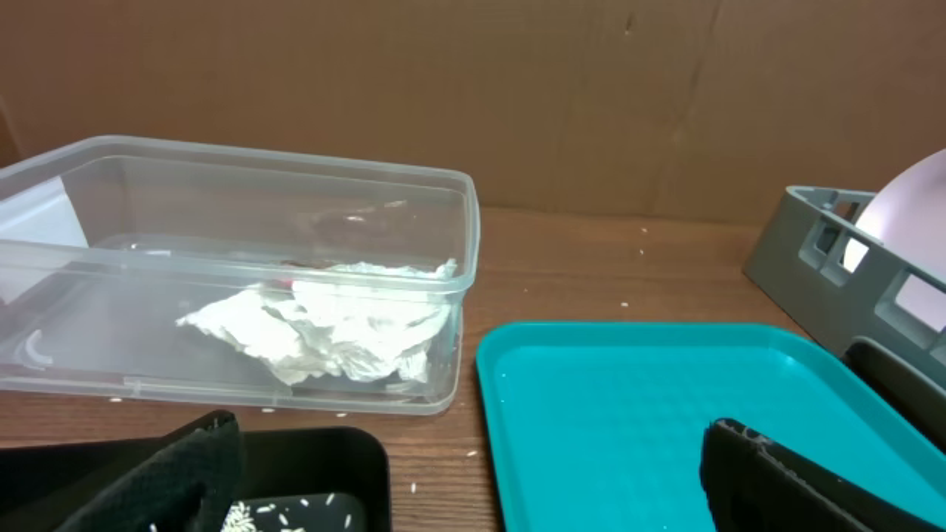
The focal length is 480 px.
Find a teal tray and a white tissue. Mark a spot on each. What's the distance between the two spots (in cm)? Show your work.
Teal tray: pixel (606, 392), depth: about 34.8 cm
White tissue: pixel (333, 330), depth: about 28.5 cm
Gap across the image: about 18.8 cm
Depth gap = 34.8 - 28.5 = 6.3 cm
Straight-line distance = sqrt(gap across the image^2 + depth gap^2) = sqrt(18.8^2 + 6.3^2) = 19.8 cm
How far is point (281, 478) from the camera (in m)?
0.248
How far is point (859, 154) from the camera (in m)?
0.642
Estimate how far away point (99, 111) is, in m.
0.535
